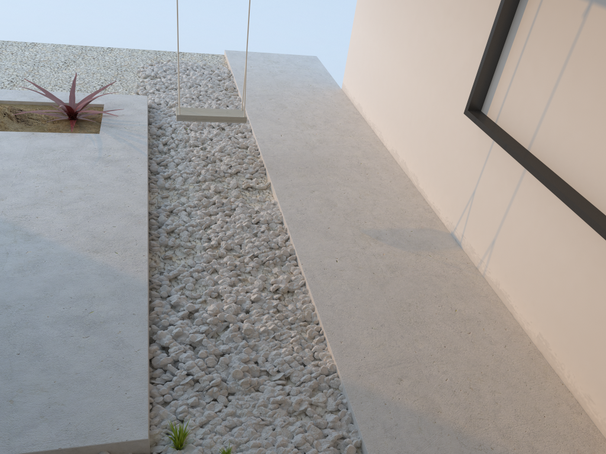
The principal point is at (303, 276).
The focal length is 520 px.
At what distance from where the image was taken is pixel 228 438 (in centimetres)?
205

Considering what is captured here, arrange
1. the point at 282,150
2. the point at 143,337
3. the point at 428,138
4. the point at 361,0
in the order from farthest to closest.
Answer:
1. the point at 361,0
2. the point at 282,150
3. the point at 428,138
4. the point at 143,337

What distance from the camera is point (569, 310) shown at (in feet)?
8.03

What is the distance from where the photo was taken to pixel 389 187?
382cm

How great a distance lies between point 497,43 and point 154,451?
262 cm

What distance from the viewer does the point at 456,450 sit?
2.13 meters

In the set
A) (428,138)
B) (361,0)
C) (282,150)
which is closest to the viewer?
(428,138)

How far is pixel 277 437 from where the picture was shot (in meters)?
2.09

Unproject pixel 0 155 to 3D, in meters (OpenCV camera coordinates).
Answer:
(-1.94, -0.78, 3.35)

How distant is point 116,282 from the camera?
2.56 m

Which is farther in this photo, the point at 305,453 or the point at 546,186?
the point at 546,186

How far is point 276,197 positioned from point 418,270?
1099mm

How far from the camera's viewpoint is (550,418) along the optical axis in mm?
2325

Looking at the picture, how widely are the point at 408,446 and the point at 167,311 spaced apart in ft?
4.20

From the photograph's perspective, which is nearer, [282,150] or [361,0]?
[282,150]

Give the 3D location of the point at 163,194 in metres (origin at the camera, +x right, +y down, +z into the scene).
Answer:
(-0.91, -0.53, 3.40)

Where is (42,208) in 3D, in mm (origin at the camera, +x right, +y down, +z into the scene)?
(-1475, -386, 2963)

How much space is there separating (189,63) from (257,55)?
838 mm

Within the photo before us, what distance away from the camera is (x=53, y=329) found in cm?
227

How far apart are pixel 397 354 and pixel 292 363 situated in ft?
1.68

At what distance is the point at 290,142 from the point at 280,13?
7560mm

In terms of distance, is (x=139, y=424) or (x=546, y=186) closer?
(x=139, y=424)

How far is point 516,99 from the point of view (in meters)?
2.72
